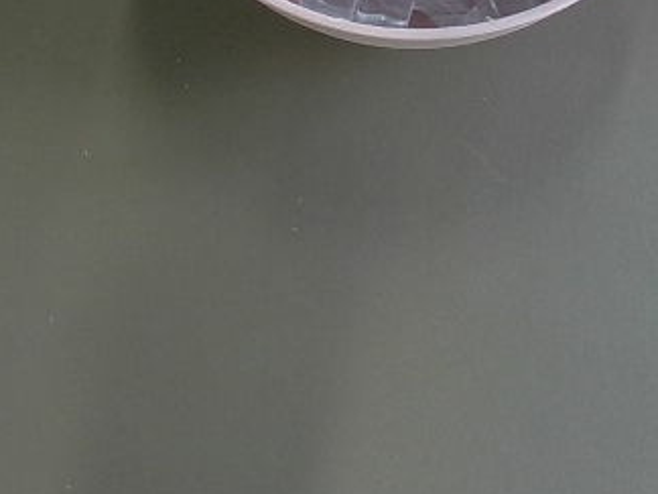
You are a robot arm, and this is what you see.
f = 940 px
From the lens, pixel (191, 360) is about 37.6cm away.
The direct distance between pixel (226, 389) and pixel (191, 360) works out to 1.8cm.
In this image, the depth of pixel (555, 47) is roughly 37.5cm.
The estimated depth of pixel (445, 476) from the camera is 36.6cm.
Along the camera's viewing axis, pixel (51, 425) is 37.7cm out.
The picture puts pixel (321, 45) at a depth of 38.2cm.
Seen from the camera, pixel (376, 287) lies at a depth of 37.3cm.
